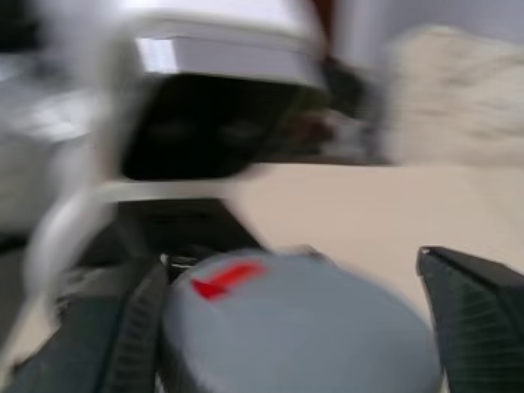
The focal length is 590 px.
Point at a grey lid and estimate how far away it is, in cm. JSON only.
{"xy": [307, 364], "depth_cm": 8.6}
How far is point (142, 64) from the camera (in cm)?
10.9
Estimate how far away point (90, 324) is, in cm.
7.3
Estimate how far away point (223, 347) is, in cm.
8.8
